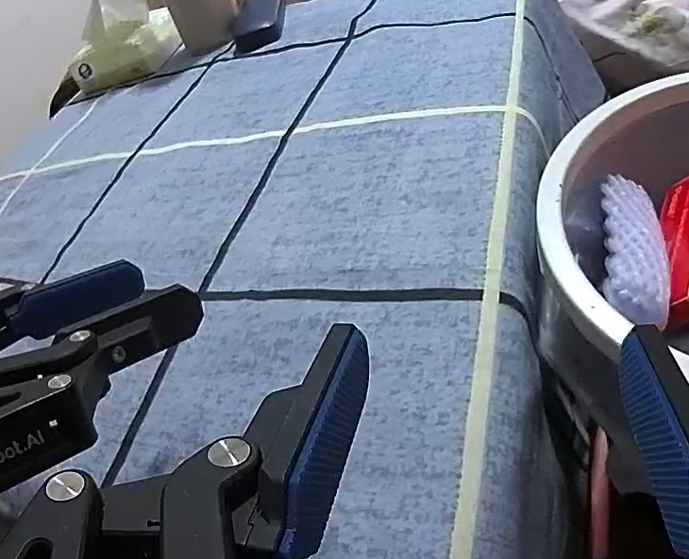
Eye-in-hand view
Give me the depth of the surface at 190,362. Tell me briefly.
=> Somewhere near 28.9cm.
farther from camera: the surface at 660,431 or the surface at 530,527? Tell me briefly.
=> Looks like the surface at 530,527.
the surface at 502,386 or the surface at 495,39 nearer to camera
Tell me briefly.
=> I'd say the surface at 502,386.
Tell which is farther away: the surface at 470,392 or the surface at 224,101. Tell me briefly.
=> The surface at 224,101 is further.
